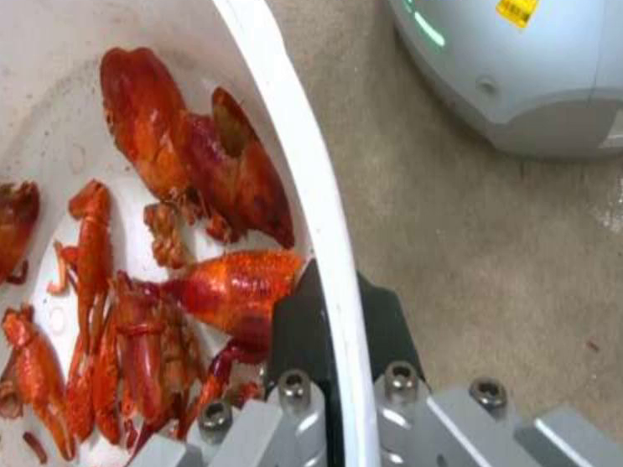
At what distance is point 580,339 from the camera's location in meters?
0.657

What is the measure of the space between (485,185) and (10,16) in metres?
0.706

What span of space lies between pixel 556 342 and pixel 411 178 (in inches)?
12.33

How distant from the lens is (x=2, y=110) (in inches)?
7.18

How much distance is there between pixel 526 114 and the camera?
0.569m

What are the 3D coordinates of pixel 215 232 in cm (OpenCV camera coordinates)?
(-4.1, 0.0, 17.4)

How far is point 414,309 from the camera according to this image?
740mm

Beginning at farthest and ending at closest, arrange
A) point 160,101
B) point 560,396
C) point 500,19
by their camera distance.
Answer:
point 560,396 > point 500,19 > point 160,101

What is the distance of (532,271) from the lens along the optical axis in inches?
27.12

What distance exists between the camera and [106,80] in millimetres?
178

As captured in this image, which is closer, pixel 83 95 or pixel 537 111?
pixel 83 95

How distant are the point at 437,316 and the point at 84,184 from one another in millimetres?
642

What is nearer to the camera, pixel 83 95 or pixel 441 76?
pixel 83 95

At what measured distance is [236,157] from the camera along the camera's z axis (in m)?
0.163

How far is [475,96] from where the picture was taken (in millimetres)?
600

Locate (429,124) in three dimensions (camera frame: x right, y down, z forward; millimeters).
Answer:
(218, -151, 767)

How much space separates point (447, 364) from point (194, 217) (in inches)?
25.06

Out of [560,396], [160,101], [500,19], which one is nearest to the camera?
[160,101]

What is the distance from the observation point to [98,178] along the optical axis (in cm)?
19.5

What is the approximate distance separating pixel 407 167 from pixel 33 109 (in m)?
0.664

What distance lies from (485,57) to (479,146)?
209 mm

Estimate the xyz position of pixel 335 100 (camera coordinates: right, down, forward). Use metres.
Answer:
(0.048, -0.201, 0.830)

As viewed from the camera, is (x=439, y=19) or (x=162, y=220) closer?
(x=162, y=220)
